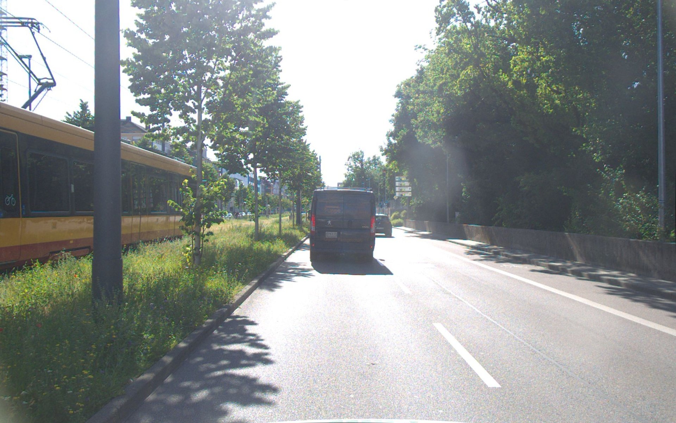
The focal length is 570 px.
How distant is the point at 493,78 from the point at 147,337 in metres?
20.6

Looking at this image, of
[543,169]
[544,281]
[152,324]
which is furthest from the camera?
[543,169]

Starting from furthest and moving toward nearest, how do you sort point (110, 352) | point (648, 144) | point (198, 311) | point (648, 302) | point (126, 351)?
point (648, 144) → point (648, 302) → point (198, 311) → point (126, 351) → point (110, 352)

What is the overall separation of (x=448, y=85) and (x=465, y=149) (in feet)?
33.1

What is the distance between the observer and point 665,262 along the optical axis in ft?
42.1

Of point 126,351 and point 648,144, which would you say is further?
point 648,144

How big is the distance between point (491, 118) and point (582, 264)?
17.6m

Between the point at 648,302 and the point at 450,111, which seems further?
the point at 450,111

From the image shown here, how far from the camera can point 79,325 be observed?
5.48 m

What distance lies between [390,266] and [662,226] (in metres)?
6.99

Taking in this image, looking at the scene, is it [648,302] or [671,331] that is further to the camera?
[648,302]

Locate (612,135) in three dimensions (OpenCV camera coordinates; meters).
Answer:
(7.80, -2.02, 16.51)

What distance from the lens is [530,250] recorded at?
21.7 m

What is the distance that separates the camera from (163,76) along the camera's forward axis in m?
12.6

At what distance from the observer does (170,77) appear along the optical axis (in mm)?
12219

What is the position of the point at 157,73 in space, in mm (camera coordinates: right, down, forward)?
(-3896, -2674, 11889)

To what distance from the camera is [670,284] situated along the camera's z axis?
11.8 meters

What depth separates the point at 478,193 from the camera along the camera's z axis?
33558 mm

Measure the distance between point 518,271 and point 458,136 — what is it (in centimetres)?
1653

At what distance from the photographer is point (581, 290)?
11.6 metres

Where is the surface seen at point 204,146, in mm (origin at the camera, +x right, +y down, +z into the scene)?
(-3096, -1302, 12656)

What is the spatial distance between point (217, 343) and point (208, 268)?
17.6 feet

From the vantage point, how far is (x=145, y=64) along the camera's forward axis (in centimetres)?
1193
